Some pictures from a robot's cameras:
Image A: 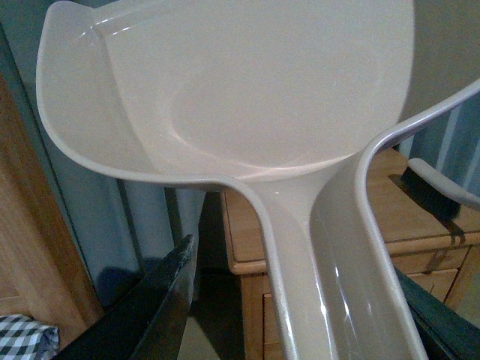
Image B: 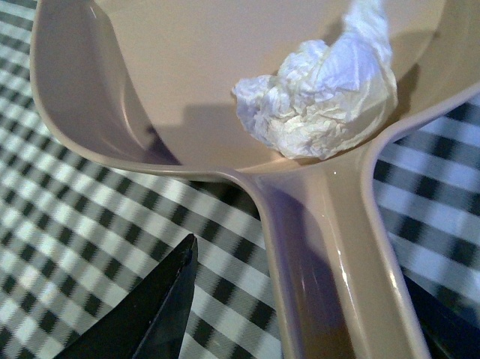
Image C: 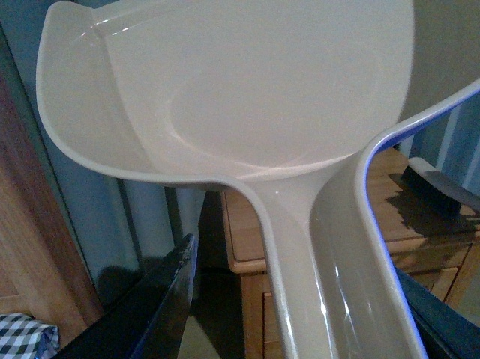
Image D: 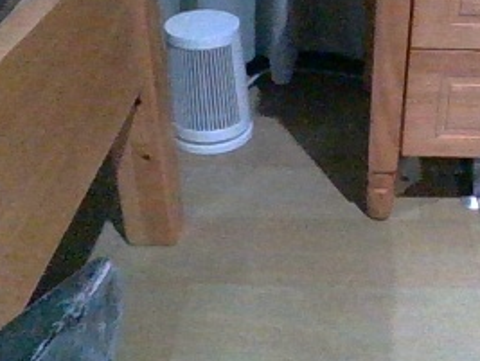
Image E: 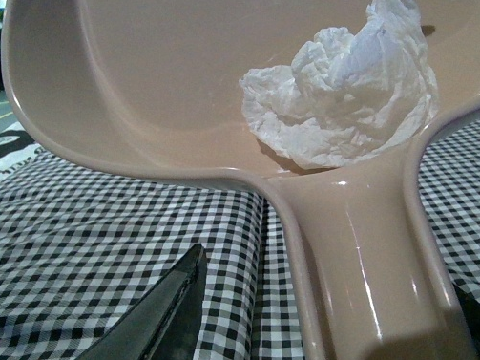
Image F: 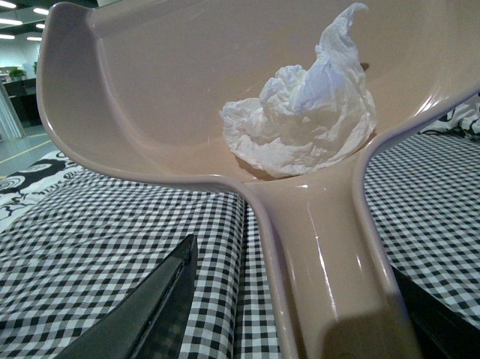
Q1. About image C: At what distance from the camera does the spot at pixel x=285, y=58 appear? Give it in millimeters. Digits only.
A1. 175

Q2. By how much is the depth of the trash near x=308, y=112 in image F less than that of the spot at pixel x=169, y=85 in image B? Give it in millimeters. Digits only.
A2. 56

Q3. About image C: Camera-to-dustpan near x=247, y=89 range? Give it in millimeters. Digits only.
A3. 176

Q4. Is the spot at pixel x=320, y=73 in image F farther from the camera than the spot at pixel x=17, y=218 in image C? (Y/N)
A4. N

